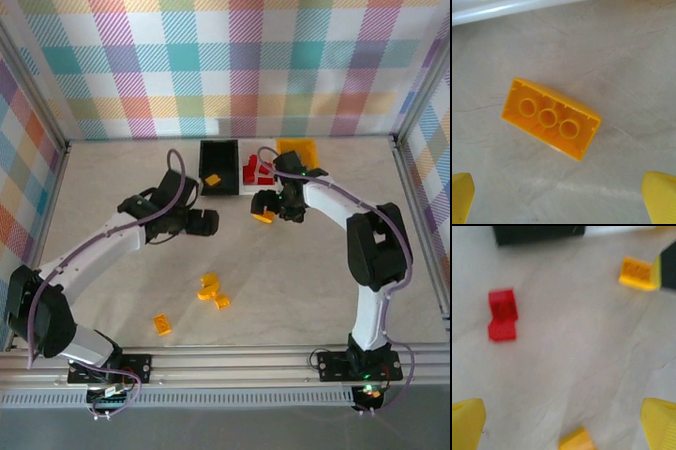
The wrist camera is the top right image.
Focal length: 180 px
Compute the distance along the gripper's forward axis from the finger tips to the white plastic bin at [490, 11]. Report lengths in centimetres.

About 5.7 cm

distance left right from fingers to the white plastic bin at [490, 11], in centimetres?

4.0 cm to the left

